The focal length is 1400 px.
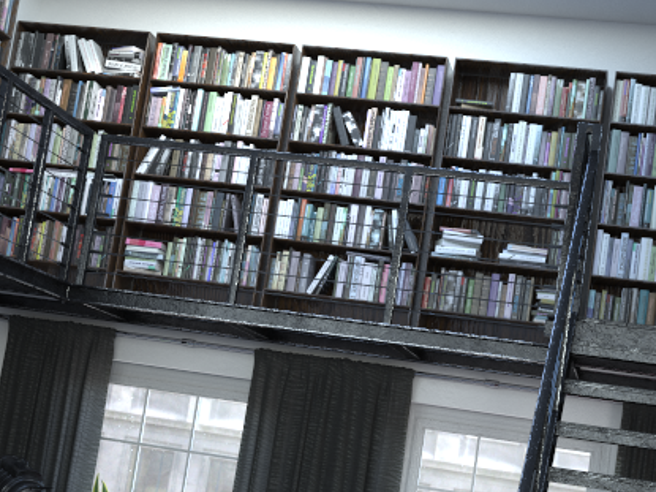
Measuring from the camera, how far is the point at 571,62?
810 centimetres

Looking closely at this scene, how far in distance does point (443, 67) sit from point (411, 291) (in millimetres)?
1302

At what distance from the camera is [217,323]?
26.9ft

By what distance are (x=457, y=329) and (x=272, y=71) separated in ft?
6.04

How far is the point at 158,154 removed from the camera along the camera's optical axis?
8243mm

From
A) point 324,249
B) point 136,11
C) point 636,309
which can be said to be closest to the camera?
point 636,309

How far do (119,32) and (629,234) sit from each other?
3248mm

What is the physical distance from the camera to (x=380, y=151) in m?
7.95

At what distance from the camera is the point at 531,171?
7.88m

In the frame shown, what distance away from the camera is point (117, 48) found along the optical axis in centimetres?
849

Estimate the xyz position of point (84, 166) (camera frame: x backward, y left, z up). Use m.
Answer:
(-7.51, 1.30, 0.42)

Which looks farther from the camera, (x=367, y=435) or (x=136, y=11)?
(x=136, y=11)

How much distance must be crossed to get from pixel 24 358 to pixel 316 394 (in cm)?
179

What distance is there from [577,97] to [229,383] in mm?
2614

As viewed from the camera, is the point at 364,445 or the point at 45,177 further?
the point at 45,177

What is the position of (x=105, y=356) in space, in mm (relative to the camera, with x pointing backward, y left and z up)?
(-8254, 1313, -653)

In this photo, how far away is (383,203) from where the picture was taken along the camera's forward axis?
26.1ft

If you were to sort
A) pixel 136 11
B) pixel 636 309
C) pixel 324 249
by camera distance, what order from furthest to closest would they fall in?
pixel 136 11
pixel 324 249
pixel 636 309

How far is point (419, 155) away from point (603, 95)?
3.50 ft

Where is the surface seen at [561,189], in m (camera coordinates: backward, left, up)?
(-7.04, -1.18, 0.29)

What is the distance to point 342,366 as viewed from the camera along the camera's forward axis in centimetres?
794

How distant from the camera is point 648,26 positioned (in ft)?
26.4

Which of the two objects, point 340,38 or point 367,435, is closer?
point 367,435
